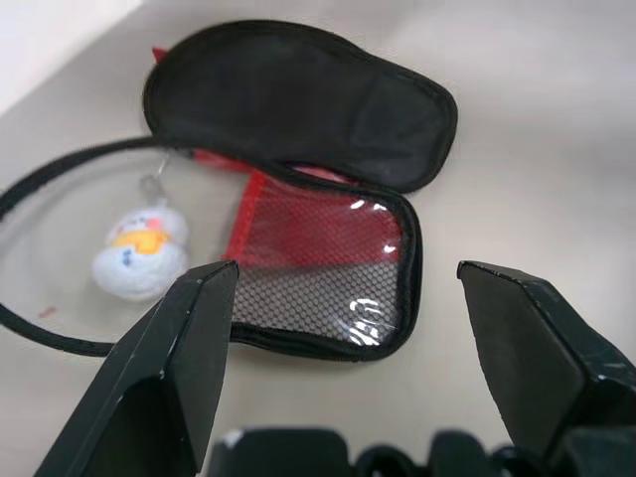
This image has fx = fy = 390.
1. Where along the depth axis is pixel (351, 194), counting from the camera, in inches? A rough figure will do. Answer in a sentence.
The range from the camera to pixel (351, 194) is 10 inches.
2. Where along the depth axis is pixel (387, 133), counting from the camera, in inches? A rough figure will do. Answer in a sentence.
The range from the camera to pixel (387, 133) is 11 inches.
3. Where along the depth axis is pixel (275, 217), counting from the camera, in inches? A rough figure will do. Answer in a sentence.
The range from the camera to pixel (275, 217) is 9 inches.
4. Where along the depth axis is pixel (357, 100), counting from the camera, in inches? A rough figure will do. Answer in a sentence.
The range from the camera to pixel (357, 100) is 12 inches.
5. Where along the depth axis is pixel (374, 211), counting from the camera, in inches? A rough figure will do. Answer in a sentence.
The range from the camera to pixel (374, 211) is 9 inches.
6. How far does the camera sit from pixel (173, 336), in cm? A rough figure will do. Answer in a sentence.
Pixel (173, 336) sits 6 centimetres from the camera.
